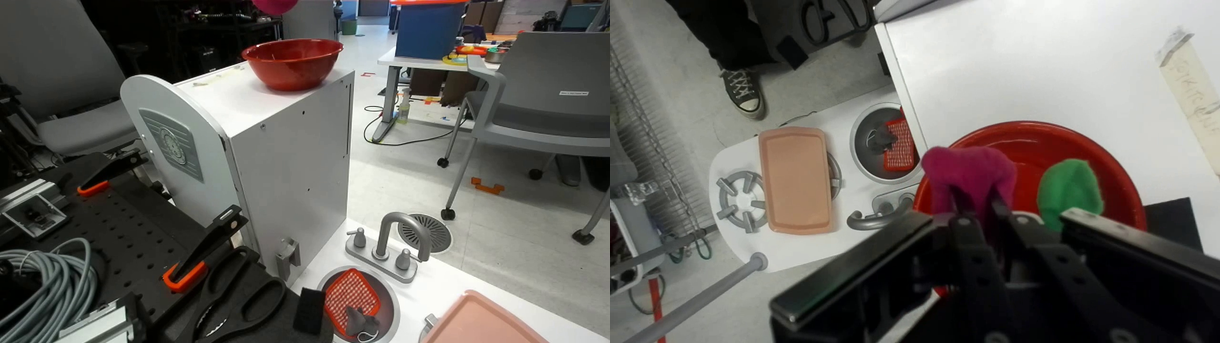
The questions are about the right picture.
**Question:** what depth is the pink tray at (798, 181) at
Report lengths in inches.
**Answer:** 28.9 in

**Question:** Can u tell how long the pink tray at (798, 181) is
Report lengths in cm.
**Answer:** 23.0 cm

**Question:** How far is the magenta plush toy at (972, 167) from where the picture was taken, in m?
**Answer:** 0.173 m

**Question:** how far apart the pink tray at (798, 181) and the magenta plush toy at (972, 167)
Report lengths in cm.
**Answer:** 62.3 cm

